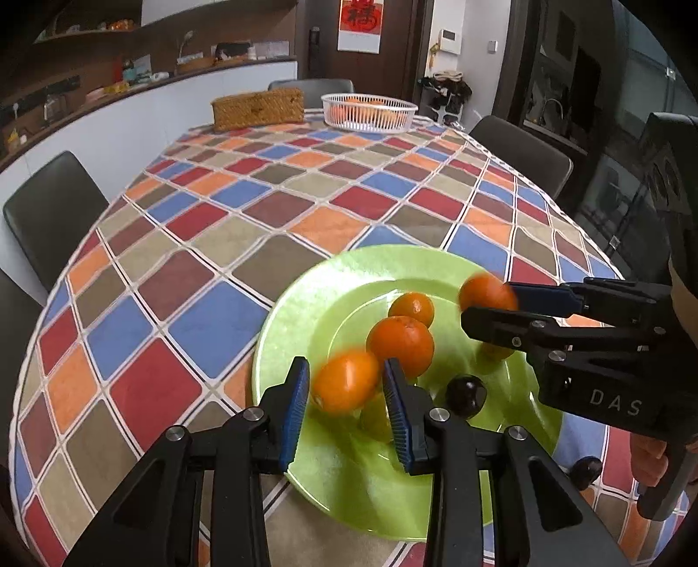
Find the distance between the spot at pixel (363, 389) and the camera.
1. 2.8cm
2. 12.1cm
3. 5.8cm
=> 2.
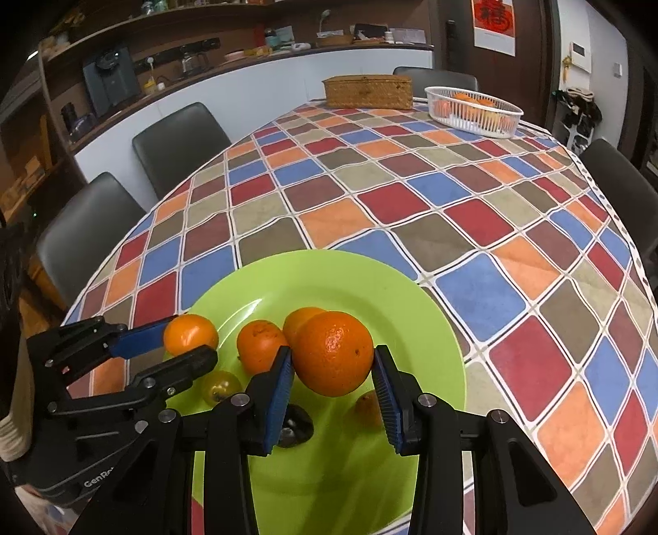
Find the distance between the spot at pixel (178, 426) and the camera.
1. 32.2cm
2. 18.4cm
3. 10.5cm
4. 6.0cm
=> 4.
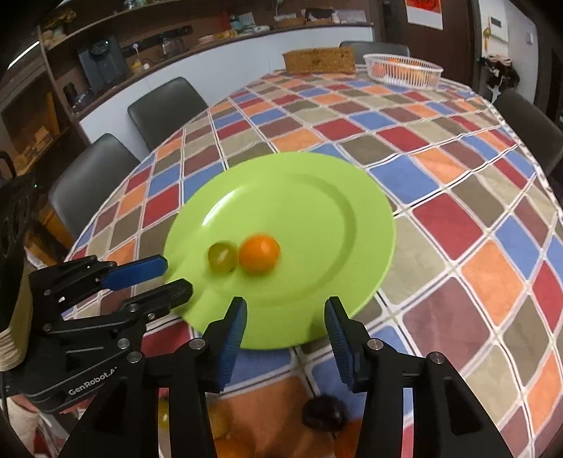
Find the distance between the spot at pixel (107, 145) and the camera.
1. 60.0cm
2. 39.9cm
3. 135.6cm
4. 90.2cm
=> 1.
